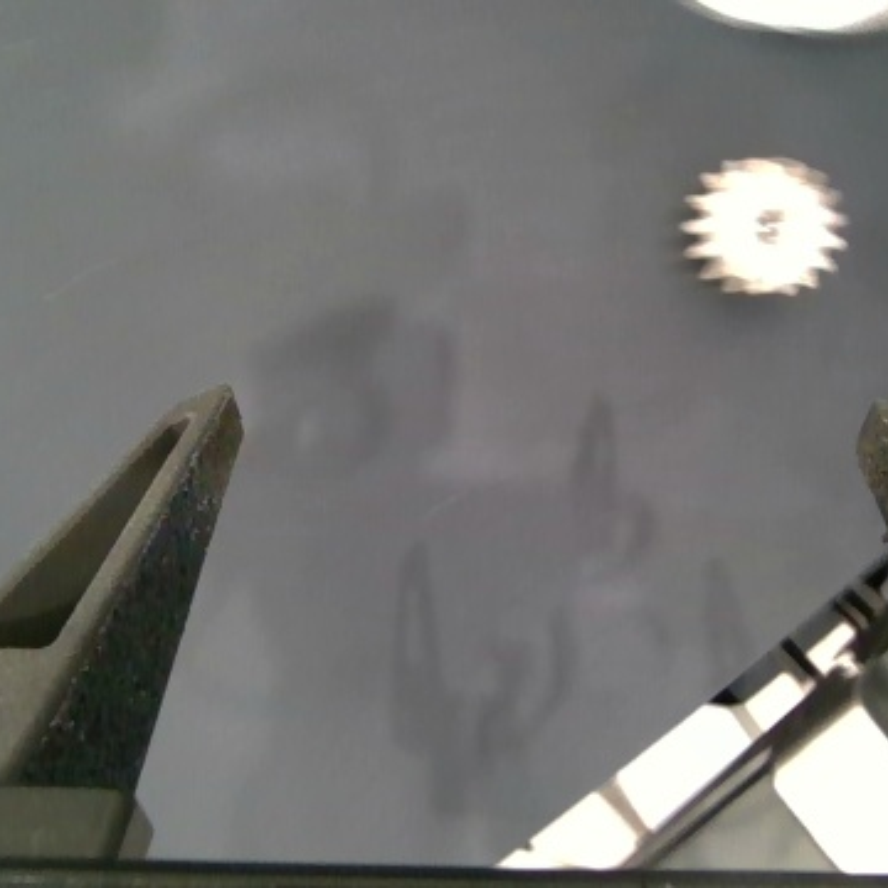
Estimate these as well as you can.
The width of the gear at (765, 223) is 5 centimeters.
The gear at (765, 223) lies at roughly 26 centimeters from the camera.
